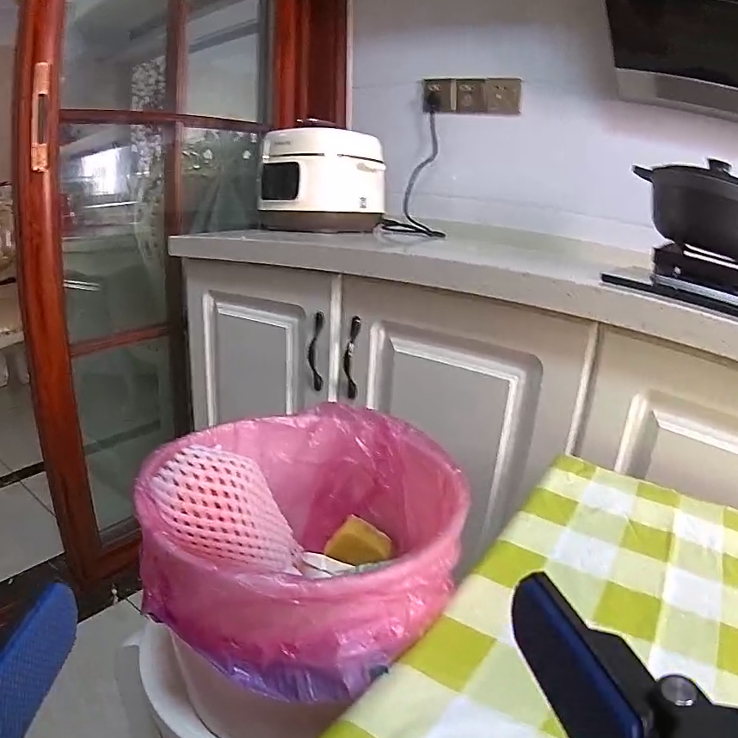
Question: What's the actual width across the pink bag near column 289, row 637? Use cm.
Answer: 20.2 cm

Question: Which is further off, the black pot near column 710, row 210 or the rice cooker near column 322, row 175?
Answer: the rice cooker

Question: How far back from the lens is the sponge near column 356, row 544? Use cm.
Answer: 46.3 cm

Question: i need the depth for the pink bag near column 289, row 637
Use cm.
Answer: 29.2 cm

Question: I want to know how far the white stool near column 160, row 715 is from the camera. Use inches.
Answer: 16.7 in

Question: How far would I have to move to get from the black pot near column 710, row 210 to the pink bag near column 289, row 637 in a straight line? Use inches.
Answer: 30.0 in

